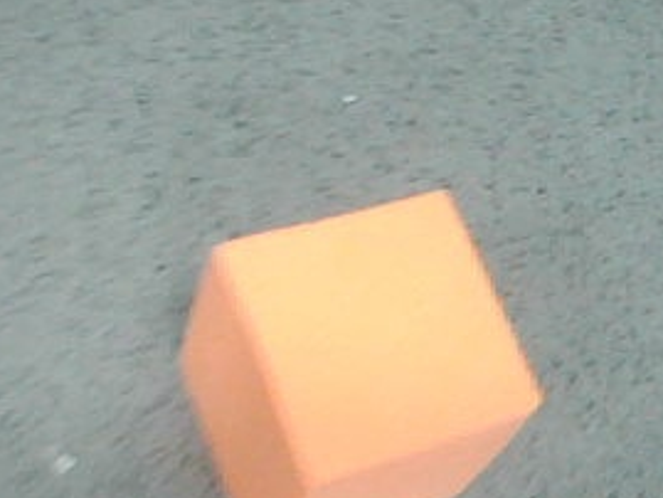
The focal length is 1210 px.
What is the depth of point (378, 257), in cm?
27.6
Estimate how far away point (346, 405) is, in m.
0.258
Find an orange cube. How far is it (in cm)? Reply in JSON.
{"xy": [353, 363], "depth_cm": 26.2}
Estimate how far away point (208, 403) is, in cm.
30.4
